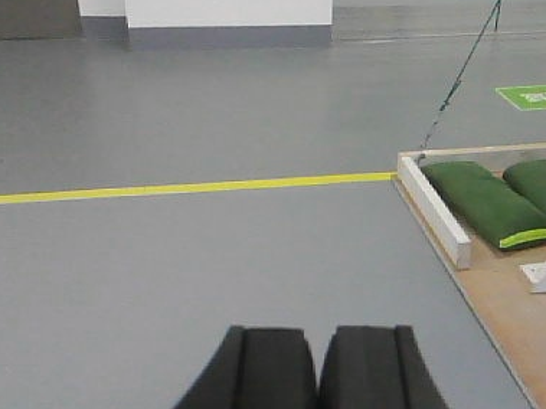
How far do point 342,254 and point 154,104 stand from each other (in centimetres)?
123.9

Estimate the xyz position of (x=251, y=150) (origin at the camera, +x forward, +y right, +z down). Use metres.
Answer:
(2.353, -0.072, -0.178)

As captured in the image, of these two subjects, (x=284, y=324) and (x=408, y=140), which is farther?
(x=408, y=140)

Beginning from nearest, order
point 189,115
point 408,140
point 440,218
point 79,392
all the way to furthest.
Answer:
point 79,392
point 440,218
point 408,140
point 189,115

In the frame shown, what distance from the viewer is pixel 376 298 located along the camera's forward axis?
5.302 ft

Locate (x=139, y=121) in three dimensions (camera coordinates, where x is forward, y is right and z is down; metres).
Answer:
(2.588, -0.479, -0.297)

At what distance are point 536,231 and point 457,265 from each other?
0.237 m

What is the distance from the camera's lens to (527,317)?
1516 mm

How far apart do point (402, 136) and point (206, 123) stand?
2.292 ft

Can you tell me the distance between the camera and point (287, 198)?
2.057 meters

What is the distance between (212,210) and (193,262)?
25.8 cm

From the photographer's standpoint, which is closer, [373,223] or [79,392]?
[79,392]

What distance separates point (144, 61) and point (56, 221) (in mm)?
1427

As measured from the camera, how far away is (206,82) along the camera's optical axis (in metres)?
2.949

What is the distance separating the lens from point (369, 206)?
2002 millimetres

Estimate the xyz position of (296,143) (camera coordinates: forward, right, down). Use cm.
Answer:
(239.4, 7.6, -20.6)

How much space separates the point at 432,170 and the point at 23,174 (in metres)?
1.232

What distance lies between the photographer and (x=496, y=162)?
2111 mm

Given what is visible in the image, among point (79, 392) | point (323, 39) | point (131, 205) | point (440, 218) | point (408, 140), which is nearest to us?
point (79, 392)

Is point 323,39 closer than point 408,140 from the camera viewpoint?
No

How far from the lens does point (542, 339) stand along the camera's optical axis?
145.6cm

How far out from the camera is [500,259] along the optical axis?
1714mm

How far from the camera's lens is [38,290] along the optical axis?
5.545 feet
